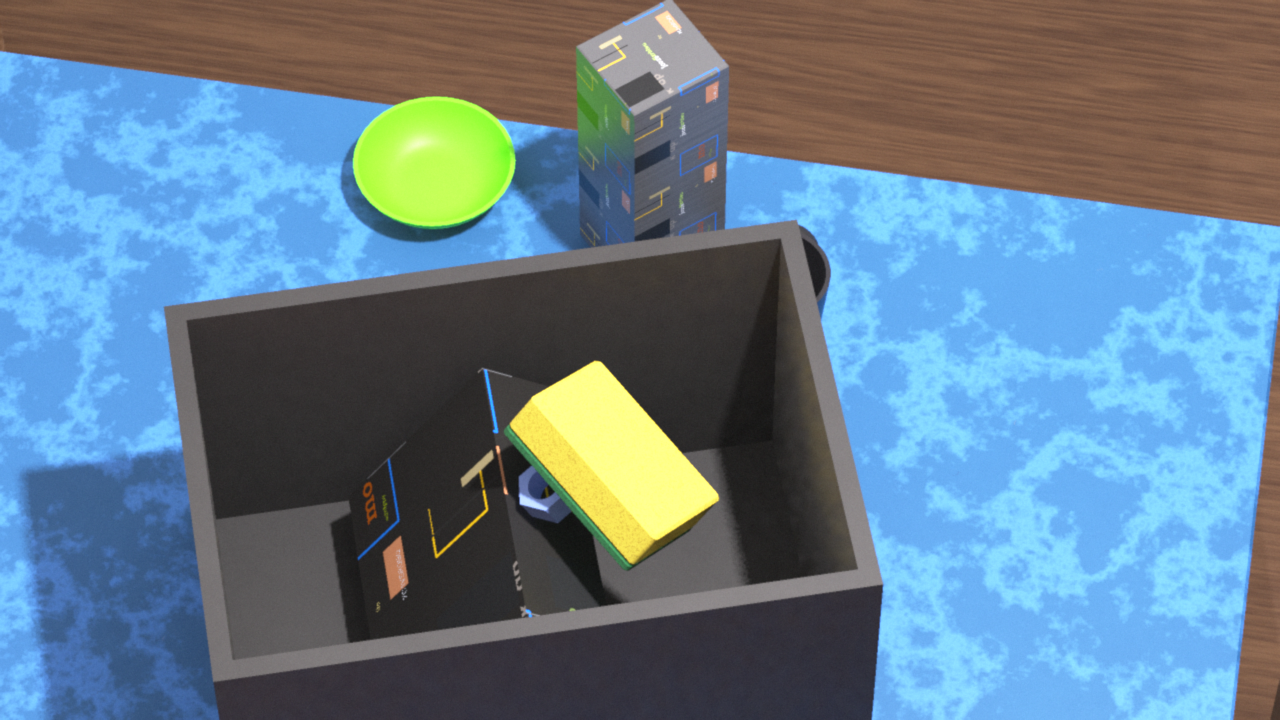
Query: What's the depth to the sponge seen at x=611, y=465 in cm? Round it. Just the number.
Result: 254
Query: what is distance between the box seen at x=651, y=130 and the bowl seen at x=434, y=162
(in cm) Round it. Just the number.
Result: 25
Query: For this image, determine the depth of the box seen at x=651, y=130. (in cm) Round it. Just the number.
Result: 272
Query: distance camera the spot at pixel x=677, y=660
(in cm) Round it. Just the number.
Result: 251
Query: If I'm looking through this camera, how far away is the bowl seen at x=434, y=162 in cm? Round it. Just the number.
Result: 292
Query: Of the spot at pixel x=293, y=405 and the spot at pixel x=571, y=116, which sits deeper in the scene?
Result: spot at pixel x=571, y=116
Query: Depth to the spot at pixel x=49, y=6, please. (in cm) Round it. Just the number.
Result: 386
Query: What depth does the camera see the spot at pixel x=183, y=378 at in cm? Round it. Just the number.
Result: 256
